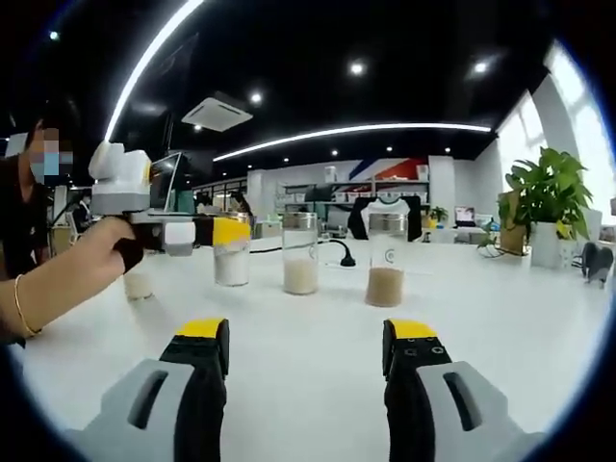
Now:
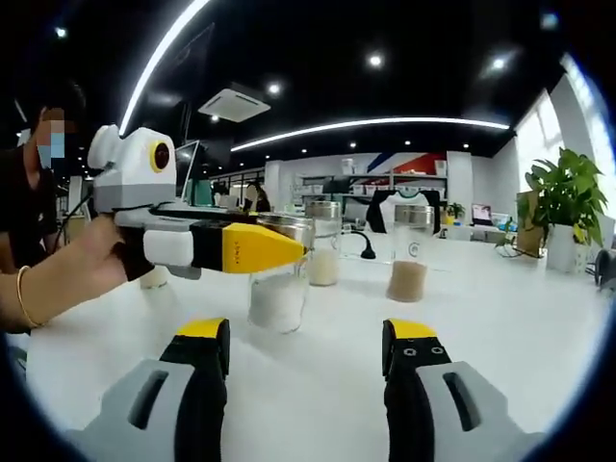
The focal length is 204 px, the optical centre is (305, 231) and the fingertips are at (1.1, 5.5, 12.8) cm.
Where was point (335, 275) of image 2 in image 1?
[314, 284]
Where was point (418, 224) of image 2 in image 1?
[392, 232]
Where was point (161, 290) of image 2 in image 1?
[147, 301]
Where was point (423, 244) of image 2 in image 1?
[399, 251]
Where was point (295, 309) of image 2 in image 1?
[279, 317]
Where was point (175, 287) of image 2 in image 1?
[161, 298]
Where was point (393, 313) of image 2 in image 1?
[375, 317]
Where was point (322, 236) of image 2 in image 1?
[300, 246]
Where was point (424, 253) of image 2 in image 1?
[401, 259]
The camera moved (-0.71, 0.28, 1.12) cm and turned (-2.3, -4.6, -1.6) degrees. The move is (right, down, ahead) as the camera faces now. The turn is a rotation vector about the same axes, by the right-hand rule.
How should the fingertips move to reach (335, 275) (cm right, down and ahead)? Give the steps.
Same point in image 1: (314, 284)
Lens distortion: small
With the camera's turn undone = (314, 284) rotated by (2.3, 4.6, 1.6) degrees = (329, 276)
Parallax in x = 329 - 335 = -6 px, too small to triangulate
Depth ≈ 29.5 cm
Right of the camera ≈ 4.5 cm
Down from the camera ≈ 6.7 cm
Offset = (right, down, depth) - fingertips = (4.5, 6.7, 29.5) - (1.1, 5.5, 12.8) = (3.4, 1.2, 16.7) cm
Would closing now pinch that exact spot? no
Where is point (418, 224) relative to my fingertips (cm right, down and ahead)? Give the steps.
Same point in image 1: (392, 232)
Lens distortion: too large to triangulate
Depth ≈ 21.7 cm
Right of the camera ≈ 13.5 cm
Down from the camera ≈ -0.8 cm
Offset = (right, down, depth) - fingertips = (13.5, -0.8, 21.7) - (1.1, 5.5, 12.8) = (12.4, -6.3, 8.9) cm
Would closing now pinch that exact spot? no
